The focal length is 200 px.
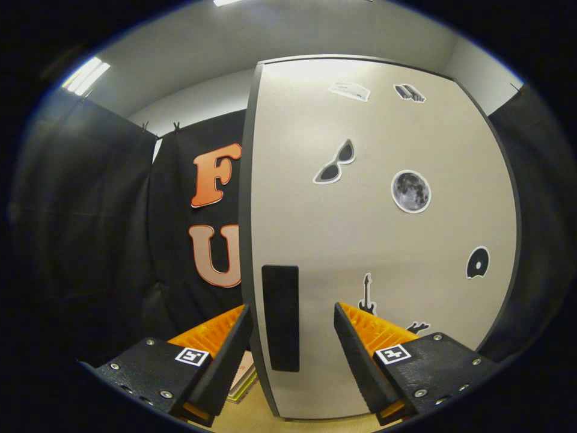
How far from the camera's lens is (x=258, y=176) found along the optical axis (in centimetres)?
20.0

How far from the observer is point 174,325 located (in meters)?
0.760

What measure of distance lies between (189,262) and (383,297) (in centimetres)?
87.2

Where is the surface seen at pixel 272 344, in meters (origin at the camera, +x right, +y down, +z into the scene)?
(-0.018, 0.156, 0.167)

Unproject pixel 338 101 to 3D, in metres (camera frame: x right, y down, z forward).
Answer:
(0.058, -0.157, 0.192)

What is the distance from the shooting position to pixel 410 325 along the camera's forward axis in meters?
0.145

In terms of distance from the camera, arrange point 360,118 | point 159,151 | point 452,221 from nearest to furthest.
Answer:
point 452,221, point 360,118, point 159,151

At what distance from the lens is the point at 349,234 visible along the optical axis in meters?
0.172

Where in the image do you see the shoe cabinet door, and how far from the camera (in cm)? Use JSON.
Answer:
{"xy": [386, 240], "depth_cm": 16.4}

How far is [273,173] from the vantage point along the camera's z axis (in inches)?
7.71

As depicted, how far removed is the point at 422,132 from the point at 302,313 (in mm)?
260

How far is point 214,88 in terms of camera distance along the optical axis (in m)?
1.128

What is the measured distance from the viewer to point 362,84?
0.189 metres

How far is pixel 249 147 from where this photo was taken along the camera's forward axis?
0.687 feet

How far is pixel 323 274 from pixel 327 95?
0.770ft

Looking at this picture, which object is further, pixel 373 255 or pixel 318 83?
pixel 318 83

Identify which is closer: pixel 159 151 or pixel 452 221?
pixel 452 221

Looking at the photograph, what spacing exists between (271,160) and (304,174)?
0.132ft
